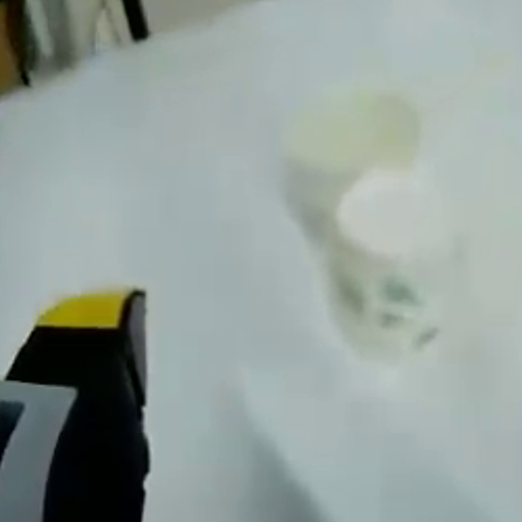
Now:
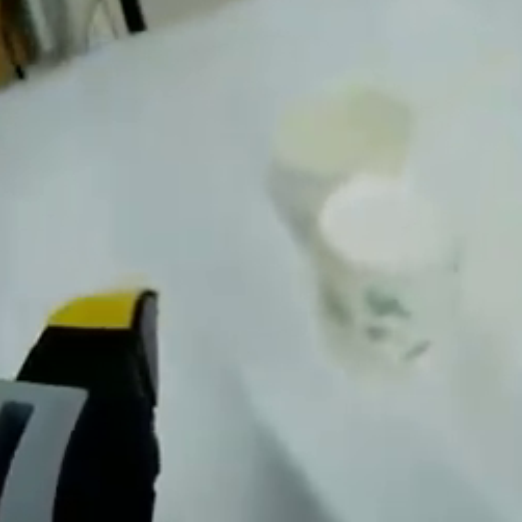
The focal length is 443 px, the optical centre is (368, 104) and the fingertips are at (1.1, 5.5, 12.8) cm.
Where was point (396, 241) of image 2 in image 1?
[410, 233]
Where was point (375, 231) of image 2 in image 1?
[390, 223]
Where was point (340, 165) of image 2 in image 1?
[351, 163]
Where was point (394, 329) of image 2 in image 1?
[406, 317]
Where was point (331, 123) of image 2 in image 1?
[343, 125]
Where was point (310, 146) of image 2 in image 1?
[321, 147]
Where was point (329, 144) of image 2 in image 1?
[339, 144]
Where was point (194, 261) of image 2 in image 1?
[202, 260]
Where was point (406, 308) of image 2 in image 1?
[418, 297]
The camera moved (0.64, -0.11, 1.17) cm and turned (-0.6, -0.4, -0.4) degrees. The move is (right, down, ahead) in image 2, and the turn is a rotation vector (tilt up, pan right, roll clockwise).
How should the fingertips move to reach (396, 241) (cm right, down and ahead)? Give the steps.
Match in image 1: (410, 233)
Lens distortion: small
Without the rotation = (410, 233) rotated by (0.6, 0.4, 0.4) degrees = (412, 228)
Disparity in x = 412 - 396 = 16 px
Pixels from centre = 412 - 368 = 44 px
Depth = (focal length * move right - pixels from centre * move ahead) / disparity = (443 * 0.64 - 44 * 1.17) / 16 = (283.52 - 51.48) / 16 = 232.04 / 16 = 14.5 cm
Right of the camera ≈ 1.0 cm
Down from the camera ≈ 4.7 cm
Offset = (right, down, depth) - fingertips = (1.0, 4.7, 14.5) - (1.1, 5.5, 12.8) = (-0.1, -0.8, 1.7) cm
Between the fingers? no
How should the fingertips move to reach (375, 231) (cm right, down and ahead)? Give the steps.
Match in image 1: (390, 223)
Lens distortion: small
Without the rotation = (390, 223) rotated by (0.6, 0.4, 0.4) degrees = (392, 218)
Disparity in x = 392 - 375 = 17 px
Pixels from centre = 392 - 368 = 24 px
Depth = (focal length * move right - pixels from centre * move ahead) / disparity = (443 * 0.64 - 24 * 1.17) / 17 = (283.52 - 28.08) / 17 = 255.44 / 17 = 15.0 cm
Right of the camera ≈ 0.2 cm
Down from the camera ≈ 4.5 cm
Offset = (right, down, depth) - fingertips = (0.2, 4.5, 15.0) - (1.1, 5.5, 12.8) = (-0.9, -1.0, 2.2) cm
Between the fingers? no
